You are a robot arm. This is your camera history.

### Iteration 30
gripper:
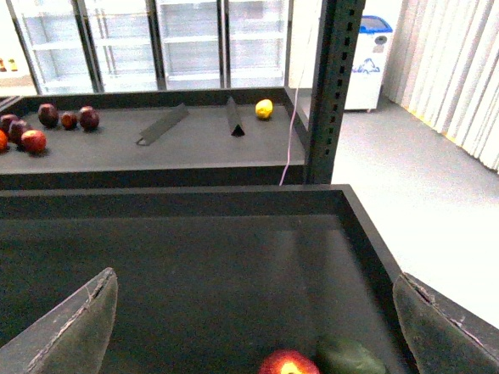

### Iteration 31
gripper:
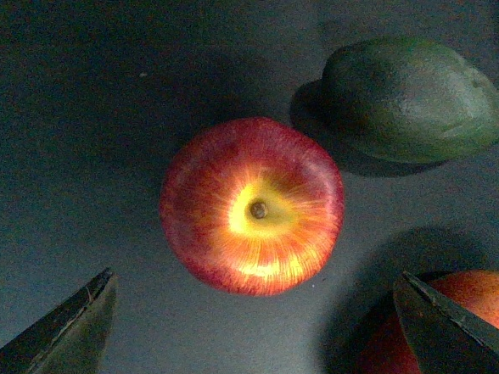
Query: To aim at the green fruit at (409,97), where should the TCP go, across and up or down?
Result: 7.4 cm to the right, 3.7 cm up
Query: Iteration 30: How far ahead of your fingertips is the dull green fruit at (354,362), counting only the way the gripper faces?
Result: approx. 20.6 cm
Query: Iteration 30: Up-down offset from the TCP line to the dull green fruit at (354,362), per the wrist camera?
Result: 33.0 cm down
